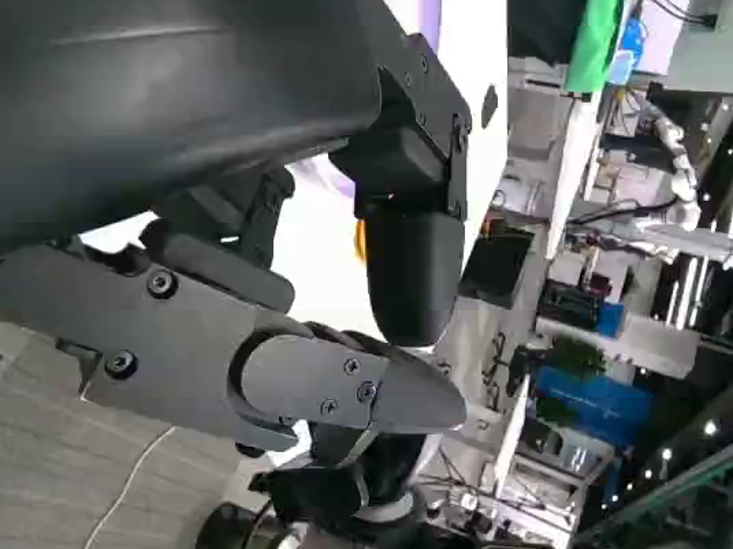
depth to pixel column 587, row 283 (feet): 16.8
depth to pixel column 631, row 49 (feet): 4.2
depth to pixel column 601, row 307 (feet): 16.7
depth to pixel column 659, row 507 (feet): 15.0
depth to pixel column 564, row 500 (feet): 16.8
depth to pixel column 720, row 333 (feet): 15.2
direct distance pixel column 601, row 307–pixel column 720, row 333 (feet): 3.4
pixel column 111, row 459 depth estimate (feet): 4.2
